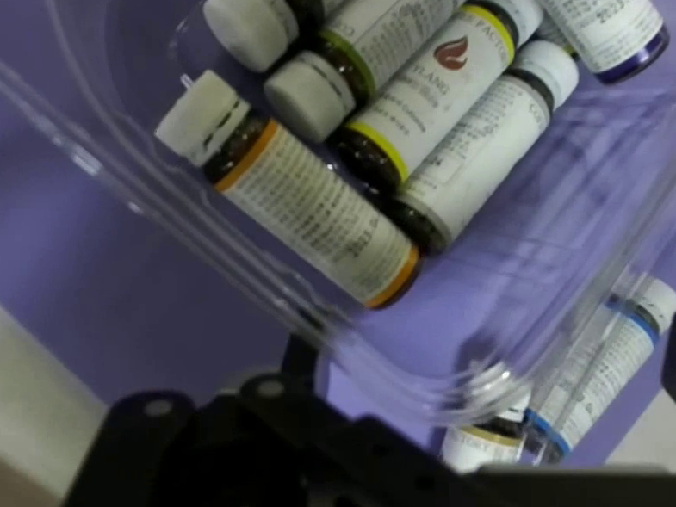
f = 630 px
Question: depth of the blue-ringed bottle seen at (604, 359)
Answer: It's about 215mm away.

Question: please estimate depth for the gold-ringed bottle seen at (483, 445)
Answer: Looks like 203mm.

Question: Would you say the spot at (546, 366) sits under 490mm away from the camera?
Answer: Yes

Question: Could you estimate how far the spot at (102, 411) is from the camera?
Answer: About 175mm.

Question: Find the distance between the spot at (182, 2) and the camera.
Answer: About 174mm.

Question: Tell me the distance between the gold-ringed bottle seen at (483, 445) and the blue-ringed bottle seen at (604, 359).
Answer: My estimate is 54mm.

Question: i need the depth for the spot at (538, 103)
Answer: 190mm from the camera.

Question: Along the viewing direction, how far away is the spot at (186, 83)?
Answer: It's about 175mm away.

